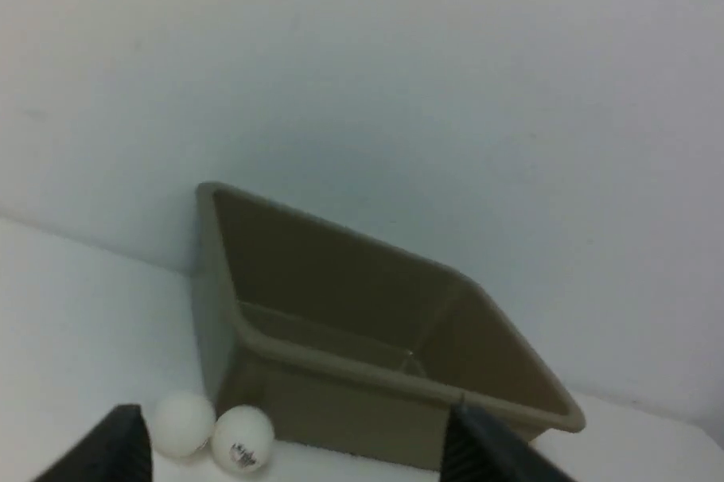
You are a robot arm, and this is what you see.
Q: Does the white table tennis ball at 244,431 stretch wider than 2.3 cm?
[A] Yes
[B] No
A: A
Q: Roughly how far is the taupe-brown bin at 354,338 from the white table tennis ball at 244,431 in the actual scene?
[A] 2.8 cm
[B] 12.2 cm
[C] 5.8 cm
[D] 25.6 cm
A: D
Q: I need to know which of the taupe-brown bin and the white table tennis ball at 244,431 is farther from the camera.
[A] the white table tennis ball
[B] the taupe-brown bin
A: B
